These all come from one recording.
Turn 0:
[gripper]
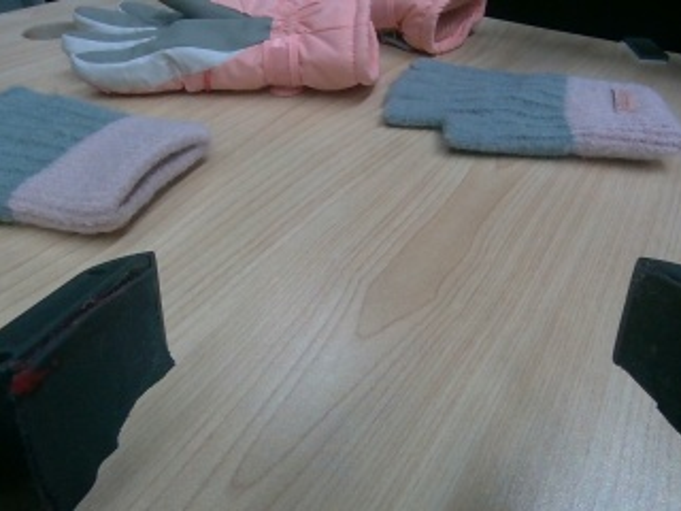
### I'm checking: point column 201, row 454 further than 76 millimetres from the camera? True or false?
true

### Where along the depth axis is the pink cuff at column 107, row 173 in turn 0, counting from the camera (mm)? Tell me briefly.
I'd estimate 200 millimetres.

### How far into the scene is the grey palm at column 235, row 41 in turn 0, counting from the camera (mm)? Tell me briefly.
I'd say 279 millimetres.

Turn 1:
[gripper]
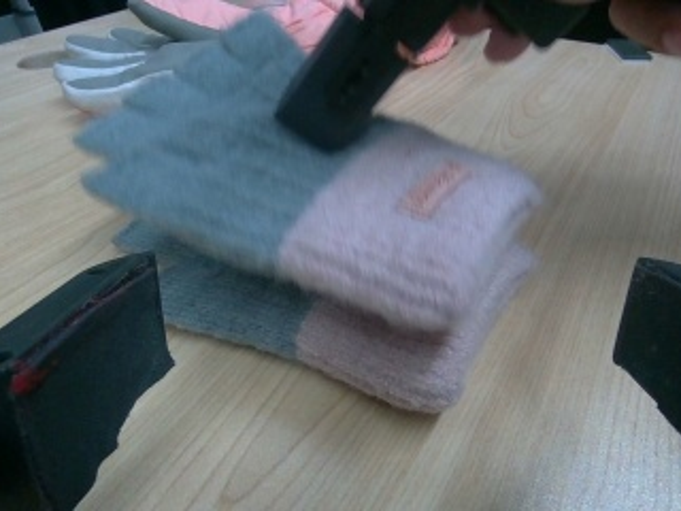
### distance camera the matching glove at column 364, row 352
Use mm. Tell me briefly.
I'd estimate 138 millimetres.

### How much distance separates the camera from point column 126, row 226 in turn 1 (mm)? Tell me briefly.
It's 212 millimetres away.

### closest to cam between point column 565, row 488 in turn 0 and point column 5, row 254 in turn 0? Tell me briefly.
The nearer one is point column 565, row 488 in turn 0.

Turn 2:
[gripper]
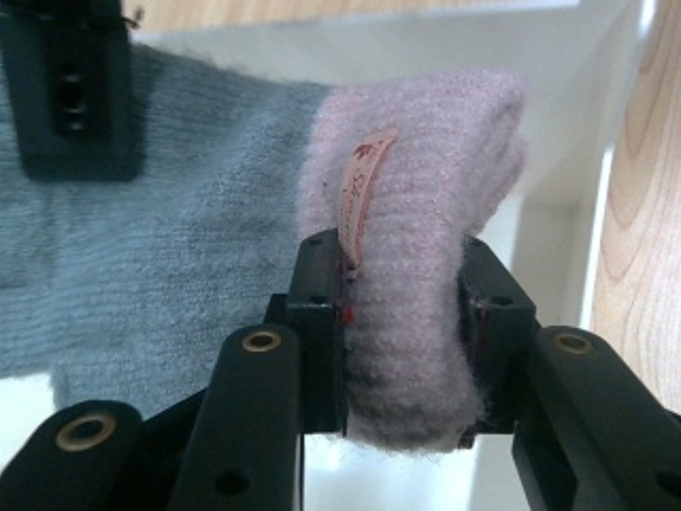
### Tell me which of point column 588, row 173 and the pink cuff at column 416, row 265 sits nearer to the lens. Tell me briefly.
It looks like the pink cuff at column 416, row 265 is nearer.

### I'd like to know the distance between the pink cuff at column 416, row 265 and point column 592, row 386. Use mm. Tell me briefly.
Best guess: 36 millimetres.

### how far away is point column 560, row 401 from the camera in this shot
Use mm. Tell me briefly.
61 millimetres or so.

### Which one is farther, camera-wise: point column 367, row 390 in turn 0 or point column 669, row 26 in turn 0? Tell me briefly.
Point column 669, row 26 in turn 0.

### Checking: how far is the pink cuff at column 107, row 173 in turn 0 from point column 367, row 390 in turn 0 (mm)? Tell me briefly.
145 millimetres or so.

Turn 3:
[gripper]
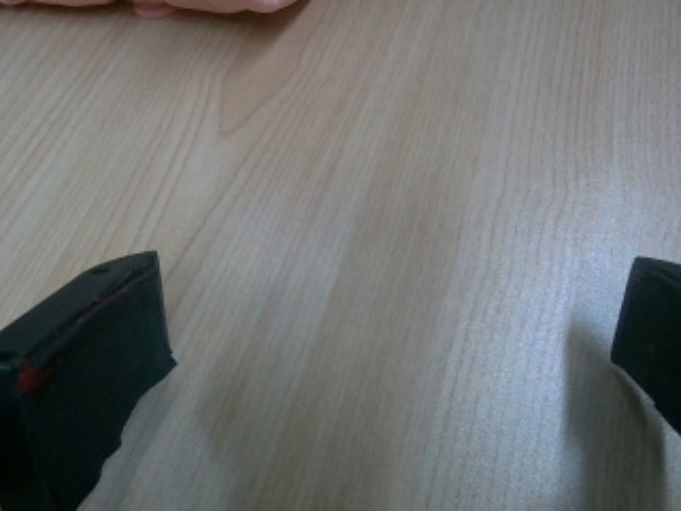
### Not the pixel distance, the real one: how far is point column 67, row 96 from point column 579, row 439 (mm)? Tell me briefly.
roughly 180 millimetres

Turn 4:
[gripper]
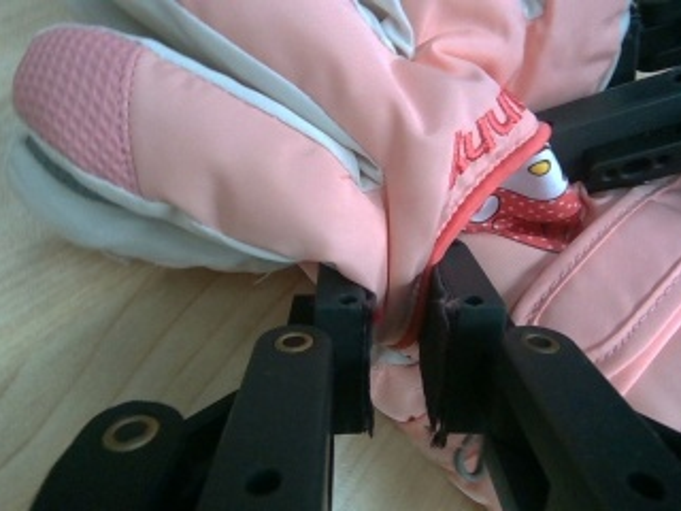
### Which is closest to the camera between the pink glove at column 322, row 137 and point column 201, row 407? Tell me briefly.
The pink glove at column 322, row 137 is the nearer one.

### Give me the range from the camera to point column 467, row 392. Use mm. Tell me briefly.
75 millimetres from the camera.

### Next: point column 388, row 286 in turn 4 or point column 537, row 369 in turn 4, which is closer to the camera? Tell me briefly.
Closer: point column 537, row 369 in turn 4

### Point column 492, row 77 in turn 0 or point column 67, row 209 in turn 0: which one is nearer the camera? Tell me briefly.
Pretty sure it's point column 67, row 209 in turn 0.

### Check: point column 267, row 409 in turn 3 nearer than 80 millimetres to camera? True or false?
false

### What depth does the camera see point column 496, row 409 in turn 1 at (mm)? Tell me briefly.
Estimated at 138 millimetres.

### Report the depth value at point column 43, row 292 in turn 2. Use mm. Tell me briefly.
About 120 millimetres from the camera.

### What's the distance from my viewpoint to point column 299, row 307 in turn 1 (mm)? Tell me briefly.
Roughly 155 millimetres.

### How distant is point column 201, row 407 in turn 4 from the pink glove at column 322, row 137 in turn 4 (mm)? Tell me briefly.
I get 74 millimetres.

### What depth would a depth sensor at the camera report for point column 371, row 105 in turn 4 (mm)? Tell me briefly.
That's 71 millimetres.

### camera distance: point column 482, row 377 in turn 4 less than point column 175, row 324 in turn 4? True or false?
true

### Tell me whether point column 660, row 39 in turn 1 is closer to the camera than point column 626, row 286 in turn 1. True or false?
true

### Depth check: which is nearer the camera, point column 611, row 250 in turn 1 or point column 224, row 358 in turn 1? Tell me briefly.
Point column 224, row 358 in turn 1 sits closer.

